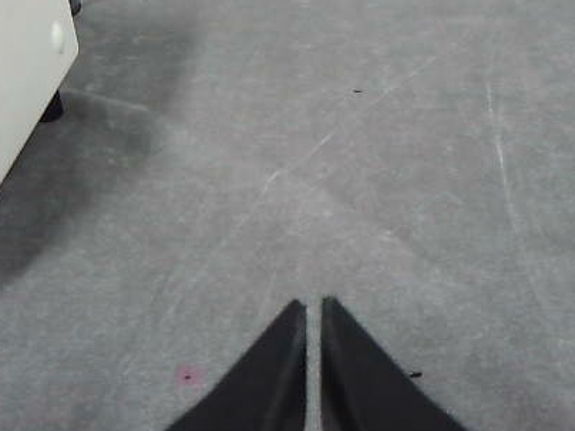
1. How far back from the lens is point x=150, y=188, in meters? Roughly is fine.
0.35 m
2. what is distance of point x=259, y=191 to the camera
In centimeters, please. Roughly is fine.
34 cm
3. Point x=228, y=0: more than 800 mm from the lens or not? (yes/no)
no
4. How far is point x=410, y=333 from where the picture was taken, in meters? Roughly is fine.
0.27 m
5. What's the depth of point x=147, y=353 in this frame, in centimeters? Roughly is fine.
26 cm
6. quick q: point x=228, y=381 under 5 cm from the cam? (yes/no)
no
